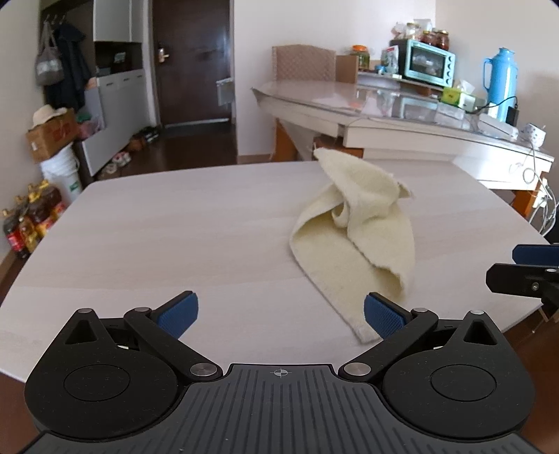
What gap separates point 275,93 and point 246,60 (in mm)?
1292

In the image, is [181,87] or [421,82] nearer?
[421,82]

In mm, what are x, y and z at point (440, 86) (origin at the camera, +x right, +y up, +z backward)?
(1186, 1062, -1447)

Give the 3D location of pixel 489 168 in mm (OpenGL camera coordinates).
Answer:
(573, 169, -528)

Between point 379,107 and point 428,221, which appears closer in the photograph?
point 428,221

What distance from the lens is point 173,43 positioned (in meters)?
2.486

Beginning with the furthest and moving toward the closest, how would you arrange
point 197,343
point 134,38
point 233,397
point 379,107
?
point 134,38 → point 379,107 → point 197,343 → point 233,397

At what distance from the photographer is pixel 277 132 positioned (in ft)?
3.530

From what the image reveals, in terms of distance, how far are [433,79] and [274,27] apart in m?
1.179

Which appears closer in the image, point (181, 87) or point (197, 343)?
point (197, 343)

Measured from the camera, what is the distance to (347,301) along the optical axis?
212 mm

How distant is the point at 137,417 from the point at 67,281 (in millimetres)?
268

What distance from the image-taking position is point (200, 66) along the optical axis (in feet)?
8.981

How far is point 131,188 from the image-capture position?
381 millimetres

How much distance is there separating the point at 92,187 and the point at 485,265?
62.6 centimetres

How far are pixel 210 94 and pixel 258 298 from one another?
340.1cm

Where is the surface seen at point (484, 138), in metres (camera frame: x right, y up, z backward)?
(0.495, 0.222, -0.459)

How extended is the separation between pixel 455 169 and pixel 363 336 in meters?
0.488

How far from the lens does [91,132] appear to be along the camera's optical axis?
1632mm

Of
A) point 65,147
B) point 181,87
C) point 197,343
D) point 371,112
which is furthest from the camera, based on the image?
point 181,87

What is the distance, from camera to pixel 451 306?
0.199m

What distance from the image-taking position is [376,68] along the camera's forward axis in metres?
1.581

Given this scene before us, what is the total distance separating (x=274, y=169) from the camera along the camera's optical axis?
1.422 feet
